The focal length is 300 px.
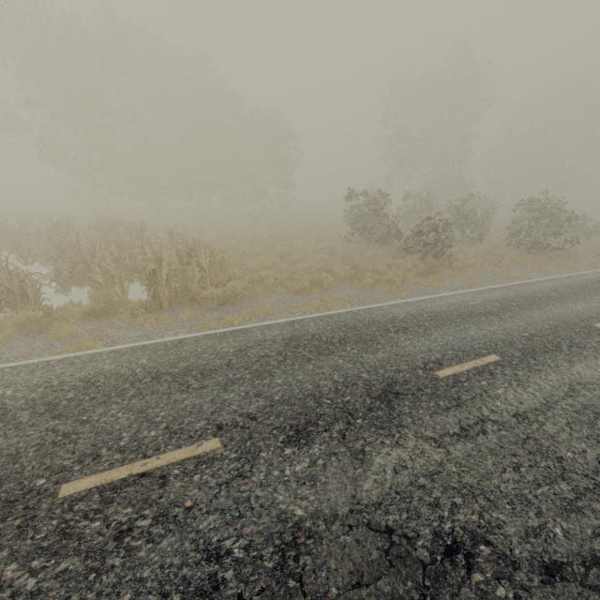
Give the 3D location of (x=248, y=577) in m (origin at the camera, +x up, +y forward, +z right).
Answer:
(-2.50, 2.70, -0.46)

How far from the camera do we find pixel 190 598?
2549mm

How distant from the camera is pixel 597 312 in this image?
8.99m

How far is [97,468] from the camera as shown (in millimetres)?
3650

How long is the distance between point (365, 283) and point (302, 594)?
1013 cm

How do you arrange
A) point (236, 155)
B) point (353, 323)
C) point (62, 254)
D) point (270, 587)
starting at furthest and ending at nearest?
point (236, 155)
point (62, 254)
point (353, 323)
point (270, 587)

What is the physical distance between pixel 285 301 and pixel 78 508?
731 centimetres

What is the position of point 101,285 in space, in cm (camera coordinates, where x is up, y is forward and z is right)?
(43, 888, -587)

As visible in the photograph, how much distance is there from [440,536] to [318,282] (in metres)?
9.15

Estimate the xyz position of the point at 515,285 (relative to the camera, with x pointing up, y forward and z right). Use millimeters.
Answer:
(570, 11773, 8444)

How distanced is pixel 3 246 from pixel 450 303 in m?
21.5

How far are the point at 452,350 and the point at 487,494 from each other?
3513mm

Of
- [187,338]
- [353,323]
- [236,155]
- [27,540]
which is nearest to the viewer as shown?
[27,540]

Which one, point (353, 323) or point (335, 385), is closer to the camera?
point (335, 385)

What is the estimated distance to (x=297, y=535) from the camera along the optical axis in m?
3.03

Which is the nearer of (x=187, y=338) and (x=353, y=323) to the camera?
(x=187, y=338)

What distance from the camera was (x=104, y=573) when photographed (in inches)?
106

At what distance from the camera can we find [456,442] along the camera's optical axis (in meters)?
4.21

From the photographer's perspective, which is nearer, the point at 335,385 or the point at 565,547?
the point at 565,547

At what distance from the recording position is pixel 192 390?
509 cm

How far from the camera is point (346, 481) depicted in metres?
3.60

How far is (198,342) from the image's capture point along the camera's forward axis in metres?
6.79
